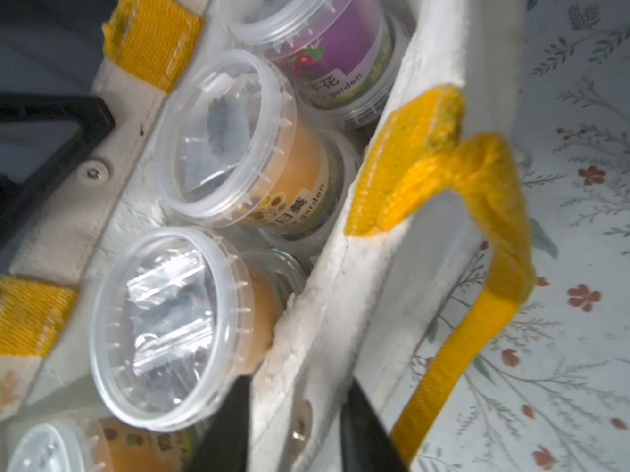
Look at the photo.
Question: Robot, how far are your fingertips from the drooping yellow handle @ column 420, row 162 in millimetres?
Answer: 71 millimeters away.

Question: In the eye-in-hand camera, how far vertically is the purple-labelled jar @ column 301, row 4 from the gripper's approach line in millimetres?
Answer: That's 100 millimeters up, gripper frame.

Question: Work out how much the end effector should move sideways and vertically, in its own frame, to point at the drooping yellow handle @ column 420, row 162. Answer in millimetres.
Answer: The gripper should go 26 millimeters right and 66 millimeters up.

